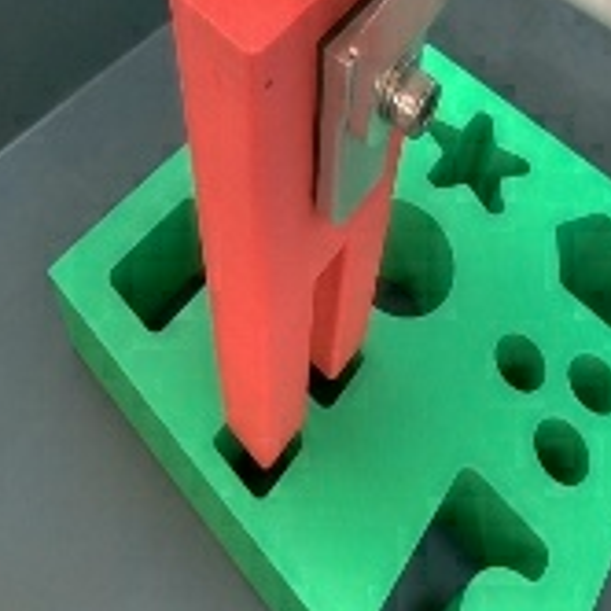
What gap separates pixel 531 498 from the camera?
23.0cm

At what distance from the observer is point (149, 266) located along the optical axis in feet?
0.906

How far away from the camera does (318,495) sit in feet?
0.726

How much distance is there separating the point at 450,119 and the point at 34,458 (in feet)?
0.818

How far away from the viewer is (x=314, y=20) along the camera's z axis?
105 mm

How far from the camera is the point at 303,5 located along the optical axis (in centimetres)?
10.2

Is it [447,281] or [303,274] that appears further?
[447,281]

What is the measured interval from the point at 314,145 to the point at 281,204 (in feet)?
0.041

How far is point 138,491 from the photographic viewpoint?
262 millimetres

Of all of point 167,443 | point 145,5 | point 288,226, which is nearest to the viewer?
point 288,226

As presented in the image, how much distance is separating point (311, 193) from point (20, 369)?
8.16 inches

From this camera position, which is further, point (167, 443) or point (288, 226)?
point (167, 443)

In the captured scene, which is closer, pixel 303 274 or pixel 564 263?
pixel 303 274

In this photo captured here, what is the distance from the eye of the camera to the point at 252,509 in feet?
0.708

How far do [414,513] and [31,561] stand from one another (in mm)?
162

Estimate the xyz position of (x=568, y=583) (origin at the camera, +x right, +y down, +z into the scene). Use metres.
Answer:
(0.095, 0.075, 0.218)

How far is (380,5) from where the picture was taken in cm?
10.8

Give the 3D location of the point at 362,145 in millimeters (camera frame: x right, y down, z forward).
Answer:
(13, -28, 132)

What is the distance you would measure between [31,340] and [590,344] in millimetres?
269

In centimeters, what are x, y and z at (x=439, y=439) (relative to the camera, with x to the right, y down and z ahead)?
(5.3, 4.0, 23.6)

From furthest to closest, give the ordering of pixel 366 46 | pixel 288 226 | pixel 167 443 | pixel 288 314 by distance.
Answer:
pixel 167 443
pixel 288 314
pixel 288 226
pixel 366 46

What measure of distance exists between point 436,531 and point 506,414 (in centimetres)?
5.6

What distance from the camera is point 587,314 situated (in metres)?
0.269
